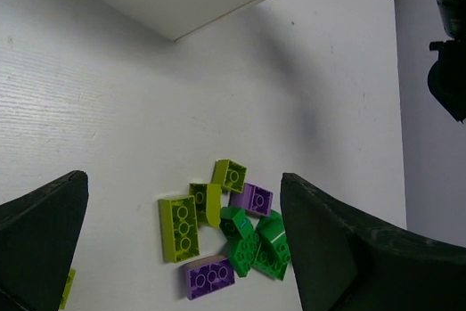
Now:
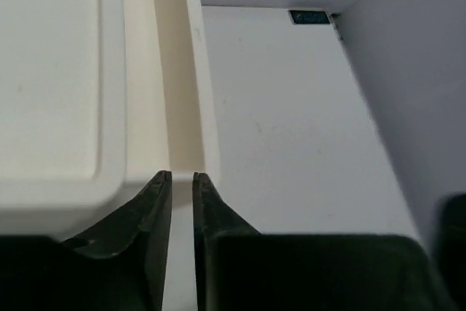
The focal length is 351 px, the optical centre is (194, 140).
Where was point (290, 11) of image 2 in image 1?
out of view
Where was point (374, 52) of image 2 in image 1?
[417, 39]
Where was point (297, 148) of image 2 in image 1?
[351, 82]
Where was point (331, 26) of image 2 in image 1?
[393, 2]
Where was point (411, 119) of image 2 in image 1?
[428, 104]
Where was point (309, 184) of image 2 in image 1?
[352, 116]
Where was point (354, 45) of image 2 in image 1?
[399, 28]
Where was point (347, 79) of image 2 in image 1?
[392, 50]
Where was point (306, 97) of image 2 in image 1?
[365, 46]
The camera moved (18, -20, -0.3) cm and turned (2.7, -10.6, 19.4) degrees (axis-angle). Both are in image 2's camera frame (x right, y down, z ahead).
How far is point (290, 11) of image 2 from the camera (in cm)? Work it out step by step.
Same point in image 1: out of view, so can't triangulate
Depth ≈ 68.9 cm
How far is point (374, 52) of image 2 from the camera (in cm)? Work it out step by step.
Same point in image 1: (417, 39)
Lens distortion: small
Corrected for the turn = (417, 39) rotated by (-2.7, 10.6, -19.4) degrees = (462, -44)
Shift in y = -44 - 52 = -96 px
Pixels from centre = -44 - 140 = -184 px
Depth = (focal length × move down - pixels from centre × move ahead) / shift = (351 × (-20) - (-184) × (-0.3)) / (-96) = (-7020 - 55.2) / (-96) = -7075.2 / (-96) = 73.7 cm
